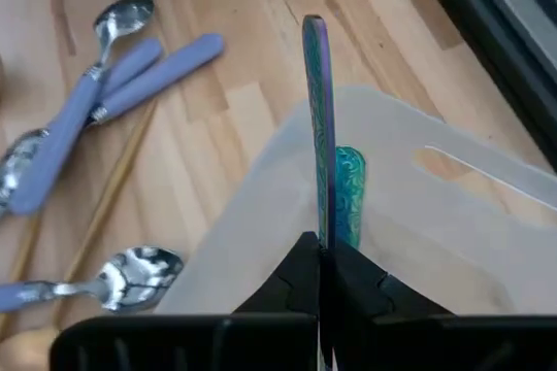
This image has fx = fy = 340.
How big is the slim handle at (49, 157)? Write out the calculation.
True size ≈ 9.4 cm
Edges: (20, 213), (98, 67)
Size in the image = √((98 − 20)² + (213 − 67)²) = 166 px
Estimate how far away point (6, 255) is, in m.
0.186
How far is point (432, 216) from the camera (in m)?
0.180
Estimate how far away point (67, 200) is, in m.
0.194
